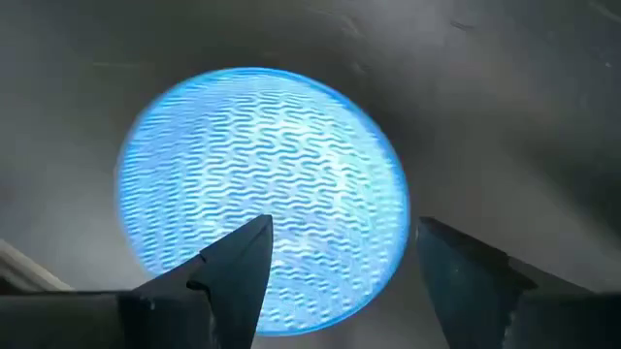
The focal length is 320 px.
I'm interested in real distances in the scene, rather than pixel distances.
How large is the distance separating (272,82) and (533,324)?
10.6cm

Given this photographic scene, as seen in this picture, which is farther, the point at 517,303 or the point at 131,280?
the point at 131,280

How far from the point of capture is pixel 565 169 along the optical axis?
0.444 feet

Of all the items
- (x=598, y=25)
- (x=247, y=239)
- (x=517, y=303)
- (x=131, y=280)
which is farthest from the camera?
(x=131, y=280)

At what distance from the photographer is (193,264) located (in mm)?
70

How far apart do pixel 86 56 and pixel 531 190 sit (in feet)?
0.700

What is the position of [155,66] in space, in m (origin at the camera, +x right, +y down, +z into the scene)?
(-0.071, -0.050, 0.143)

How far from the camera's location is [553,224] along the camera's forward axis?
14.2 cm

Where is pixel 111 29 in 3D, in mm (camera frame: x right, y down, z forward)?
(-91, -66, 141)

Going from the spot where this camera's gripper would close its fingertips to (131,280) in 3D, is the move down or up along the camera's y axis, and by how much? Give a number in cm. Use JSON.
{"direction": "down", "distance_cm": 4.2}

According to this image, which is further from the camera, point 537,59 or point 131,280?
point 131,280

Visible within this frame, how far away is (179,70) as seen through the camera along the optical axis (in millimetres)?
143

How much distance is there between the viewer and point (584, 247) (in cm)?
14.3

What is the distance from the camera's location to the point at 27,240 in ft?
0.599

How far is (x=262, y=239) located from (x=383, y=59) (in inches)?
3.55

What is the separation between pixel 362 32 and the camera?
130 millimetres

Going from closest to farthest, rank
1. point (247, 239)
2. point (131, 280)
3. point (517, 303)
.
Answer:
point (517, 303), point (247, 239), point (131, 280)

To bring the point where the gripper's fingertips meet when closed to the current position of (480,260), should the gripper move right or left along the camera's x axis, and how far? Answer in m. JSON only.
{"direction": "right", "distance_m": 0.028}

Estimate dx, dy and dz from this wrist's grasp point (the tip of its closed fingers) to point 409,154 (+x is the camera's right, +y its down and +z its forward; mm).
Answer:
(34, -28, 33)

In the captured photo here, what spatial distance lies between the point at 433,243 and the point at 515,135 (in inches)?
3.03

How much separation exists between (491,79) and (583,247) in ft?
0.295

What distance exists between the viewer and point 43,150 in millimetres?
164

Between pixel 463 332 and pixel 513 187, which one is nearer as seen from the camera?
pixel 463 332

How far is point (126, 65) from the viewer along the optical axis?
145 mm

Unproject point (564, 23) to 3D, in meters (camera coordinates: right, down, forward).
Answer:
(0.098, -0.059, 0.120)

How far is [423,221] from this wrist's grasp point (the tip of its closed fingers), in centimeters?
2.7
